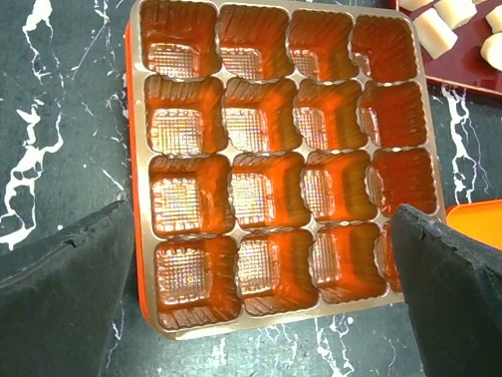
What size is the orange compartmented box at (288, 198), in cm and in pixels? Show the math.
Real size ≈ 17.7 cm
Edge pixels: (277, 1), (295, 319)
Apparent size = √((295 − 277)² + (319 − 1)²) = 319 px
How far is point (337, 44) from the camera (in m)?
0.284
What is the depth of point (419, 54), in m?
0.280
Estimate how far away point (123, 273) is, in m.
0.140
